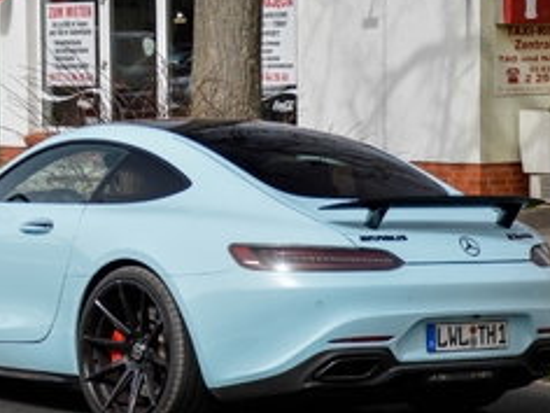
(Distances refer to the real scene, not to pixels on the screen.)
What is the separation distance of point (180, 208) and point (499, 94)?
12.4 meters

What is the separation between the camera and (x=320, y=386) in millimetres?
8351

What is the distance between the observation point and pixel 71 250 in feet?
30.0

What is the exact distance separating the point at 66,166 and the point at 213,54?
18.7ft

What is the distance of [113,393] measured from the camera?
890 centimetres

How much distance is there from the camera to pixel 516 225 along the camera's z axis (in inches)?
360

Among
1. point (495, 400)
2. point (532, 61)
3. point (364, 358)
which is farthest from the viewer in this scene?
point (532, 61)

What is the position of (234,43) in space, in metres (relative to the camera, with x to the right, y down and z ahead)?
(-0.30, -1.21, 15.23)

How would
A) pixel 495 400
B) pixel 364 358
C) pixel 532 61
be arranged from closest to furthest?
1. pixel 364 358
2. pixel 495 400
3. pixel 532 61

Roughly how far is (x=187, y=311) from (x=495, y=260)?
135 centimetres

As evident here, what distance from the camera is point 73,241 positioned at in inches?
360

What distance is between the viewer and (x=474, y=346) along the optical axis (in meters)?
8.66

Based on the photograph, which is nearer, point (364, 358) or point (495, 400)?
point (364, 358)

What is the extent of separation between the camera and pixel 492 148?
20837 millimetres

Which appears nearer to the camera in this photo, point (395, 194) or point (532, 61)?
point (395, 194)

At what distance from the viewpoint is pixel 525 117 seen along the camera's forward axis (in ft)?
68.5

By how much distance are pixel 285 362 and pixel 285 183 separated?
95 centimetres

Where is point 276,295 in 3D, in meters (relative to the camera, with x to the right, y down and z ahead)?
(0.00, 0.36, 8.29)

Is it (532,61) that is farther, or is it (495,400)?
(532,61)

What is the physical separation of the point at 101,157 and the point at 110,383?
1151mm

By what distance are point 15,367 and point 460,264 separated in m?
2.19

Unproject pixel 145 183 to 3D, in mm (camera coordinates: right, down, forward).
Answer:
(-580, -104, 9186)

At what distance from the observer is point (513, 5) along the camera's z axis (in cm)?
2071
